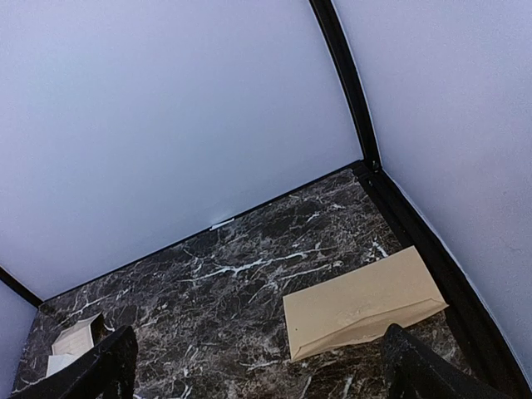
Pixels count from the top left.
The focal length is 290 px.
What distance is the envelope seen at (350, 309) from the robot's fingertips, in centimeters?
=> 31.2
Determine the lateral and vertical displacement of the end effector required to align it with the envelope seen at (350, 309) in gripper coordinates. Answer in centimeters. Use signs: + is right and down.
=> (12.6, 20.5)
